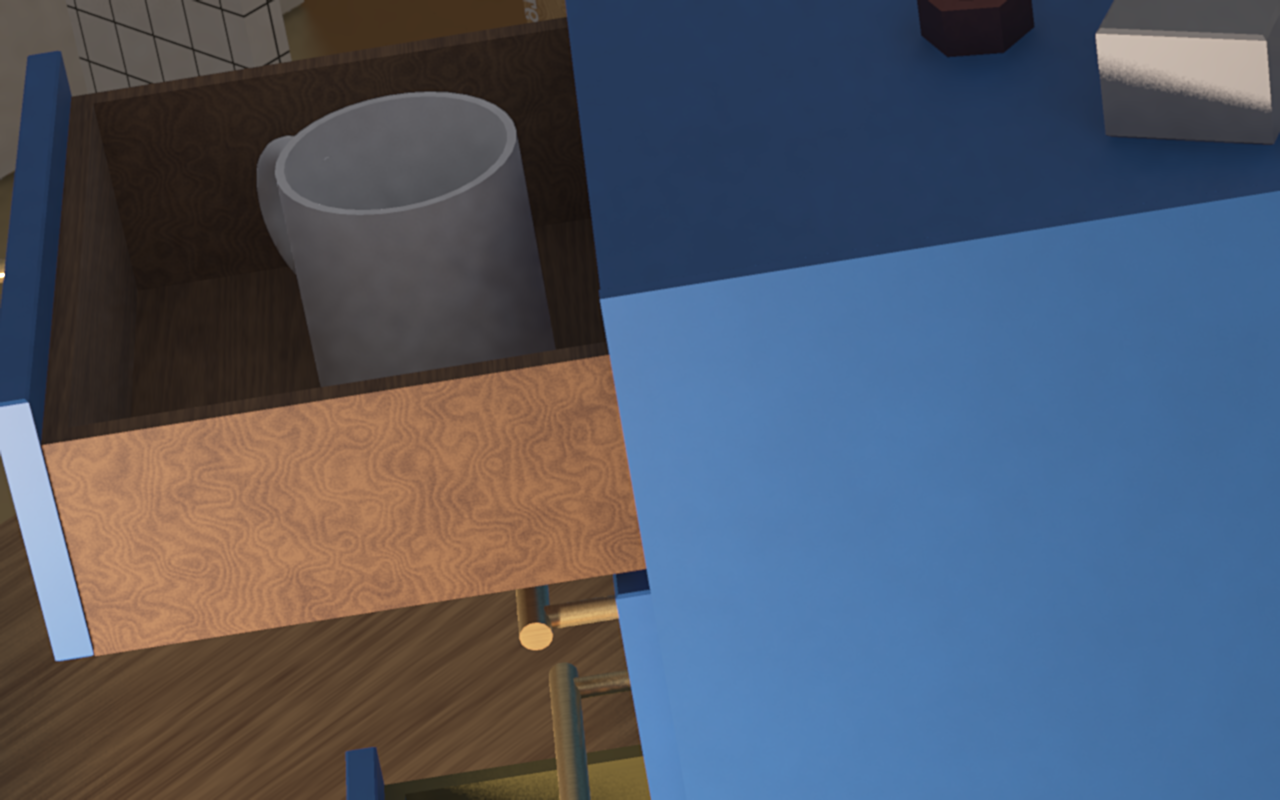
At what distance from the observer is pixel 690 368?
4.361 feet

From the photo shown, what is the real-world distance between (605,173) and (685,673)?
0.525 ft

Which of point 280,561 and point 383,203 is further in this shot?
point 383,203

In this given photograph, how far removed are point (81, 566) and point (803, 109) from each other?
0.270m

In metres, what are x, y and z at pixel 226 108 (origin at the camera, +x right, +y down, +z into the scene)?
(-0.144, -0.102, 1.532)

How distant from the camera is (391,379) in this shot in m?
1.343

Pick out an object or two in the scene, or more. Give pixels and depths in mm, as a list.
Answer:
- mug (412, 257): 1419 mm

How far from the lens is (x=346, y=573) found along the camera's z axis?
1.372 metres

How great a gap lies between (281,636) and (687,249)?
838 millimetres

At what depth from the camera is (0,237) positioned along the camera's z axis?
423.2 centimetres

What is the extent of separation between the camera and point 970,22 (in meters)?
1.404

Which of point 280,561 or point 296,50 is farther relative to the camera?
point 296,50

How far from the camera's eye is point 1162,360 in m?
1.339

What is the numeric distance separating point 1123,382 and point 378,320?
0.251 meters

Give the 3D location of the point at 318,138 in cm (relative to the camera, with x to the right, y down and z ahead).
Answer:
(-10.8, -8.7, 146.8)

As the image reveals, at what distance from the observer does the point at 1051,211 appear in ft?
4.334

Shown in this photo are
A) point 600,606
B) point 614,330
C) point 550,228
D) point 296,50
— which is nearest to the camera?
point 614,330

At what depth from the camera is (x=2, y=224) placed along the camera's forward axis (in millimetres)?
4253
